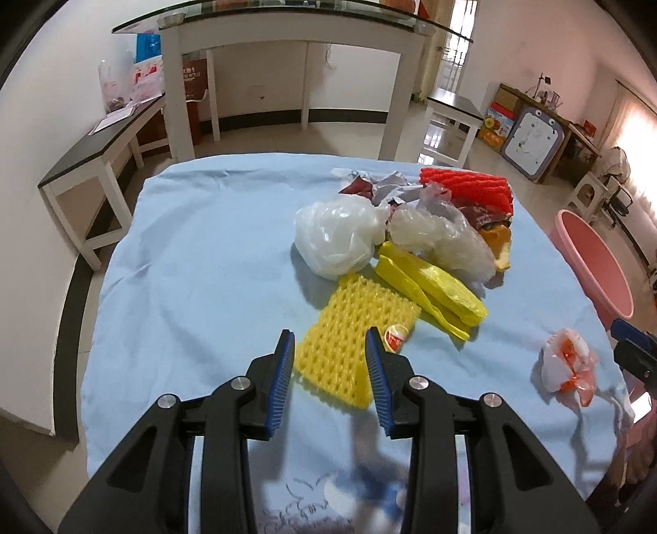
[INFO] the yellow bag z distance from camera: 0.17 metres
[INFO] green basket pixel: green basket not visible
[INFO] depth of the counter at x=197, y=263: 0.19 metres
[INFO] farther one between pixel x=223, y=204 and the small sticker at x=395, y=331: pixel x=223, y=204
